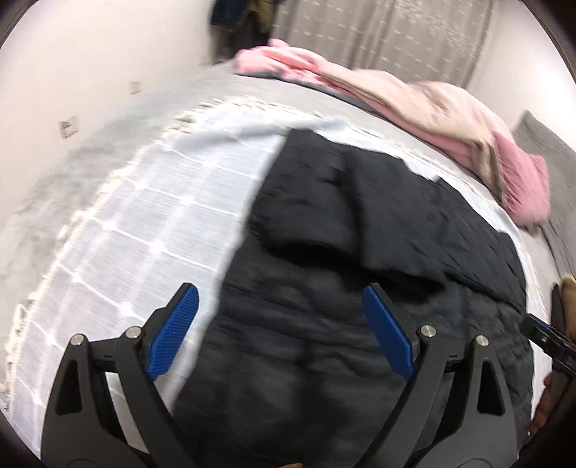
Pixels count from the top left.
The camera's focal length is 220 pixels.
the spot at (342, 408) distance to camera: 4.6 inches.
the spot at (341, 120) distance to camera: 17.9 inches.
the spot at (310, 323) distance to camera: 6.1 inches.
